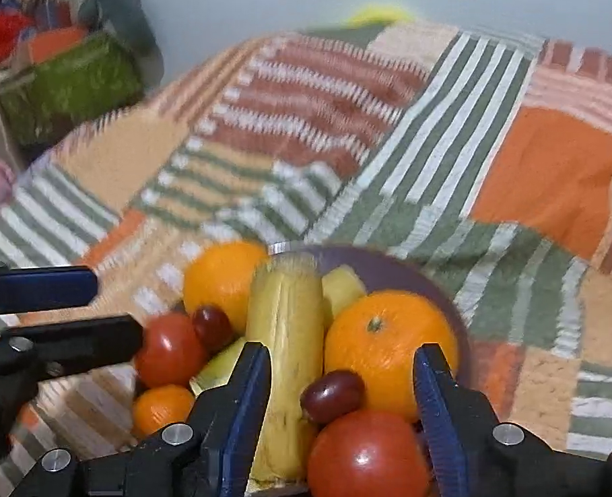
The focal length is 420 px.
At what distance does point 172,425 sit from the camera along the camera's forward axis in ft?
0.264

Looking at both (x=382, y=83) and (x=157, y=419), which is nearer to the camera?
(x=157, y=419)

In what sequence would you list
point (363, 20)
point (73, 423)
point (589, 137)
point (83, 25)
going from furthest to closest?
1. point (83, 25)
2. point (363, 20)
3. point (589, 137)
4. point (73, 423)

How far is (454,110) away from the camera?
1.266 ft

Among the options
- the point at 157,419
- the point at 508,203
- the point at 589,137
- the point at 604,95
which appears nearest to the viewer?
the point at 157,419

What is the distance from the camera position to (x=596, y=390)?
0.179 metres

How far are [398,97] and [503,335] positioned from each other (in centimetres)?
28.3

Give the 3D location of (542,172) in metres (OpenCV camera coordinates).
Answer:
(0.199, -0.066, 0.308)

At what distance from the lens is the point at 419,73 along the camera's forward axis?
16.57 inches

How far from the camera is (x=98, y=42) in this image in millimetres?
1253

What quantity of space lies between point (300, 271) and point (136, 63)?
5.263ft

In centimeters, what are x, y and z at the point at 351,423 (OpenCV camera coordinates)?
(1.7, 6.8, 15.0)

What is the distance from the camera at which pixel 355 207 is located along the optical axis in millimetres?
340

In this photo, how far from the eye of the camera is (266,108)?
412mm

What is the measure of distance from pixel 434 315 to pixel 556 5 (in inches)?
44.44

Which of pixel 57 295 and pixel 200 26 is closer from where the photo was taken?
pixel 57 295

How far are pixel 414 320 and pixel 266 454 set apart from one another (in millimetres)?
87

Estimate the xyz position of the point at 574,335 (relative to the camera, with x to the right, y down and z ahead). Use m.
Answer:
(0.157, 0.051, 0.205)

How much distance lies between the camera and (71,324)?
0.120 m

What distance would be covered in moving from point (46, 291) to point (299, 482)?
0.440 ft

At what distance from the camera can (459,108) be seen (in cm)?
38.7

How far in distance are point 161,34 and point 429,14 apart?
3.209ft

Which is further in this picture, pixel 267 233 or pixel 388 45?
pixel 388 45
